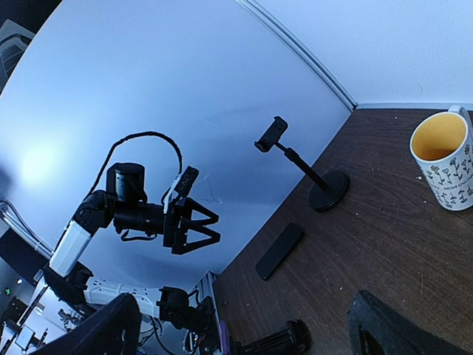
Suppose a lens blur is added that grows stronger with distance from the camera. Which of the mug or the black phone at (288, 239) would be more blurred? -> the black phone
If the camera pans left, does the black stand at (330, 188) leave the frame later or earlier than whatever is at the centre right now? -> earlier
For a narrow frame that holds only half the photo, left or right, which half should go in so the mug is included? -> right
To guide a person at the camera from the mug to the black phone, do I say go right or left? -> left
